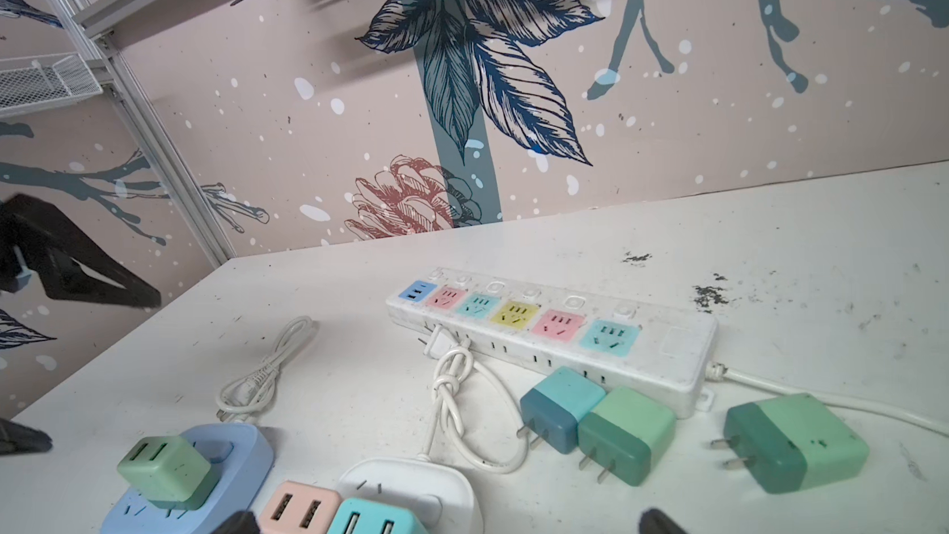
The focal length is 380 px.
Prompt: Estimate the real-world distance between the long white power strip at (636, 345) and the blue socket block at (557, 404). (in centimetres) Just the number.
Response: 7.4

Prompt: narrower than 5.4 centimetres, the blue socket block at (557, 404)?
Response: Yep.

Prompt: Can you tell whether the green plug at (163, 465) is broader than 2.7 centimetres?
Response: Yep.

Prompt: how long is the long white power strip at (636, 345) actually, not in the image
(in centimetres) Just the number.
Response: 28.5

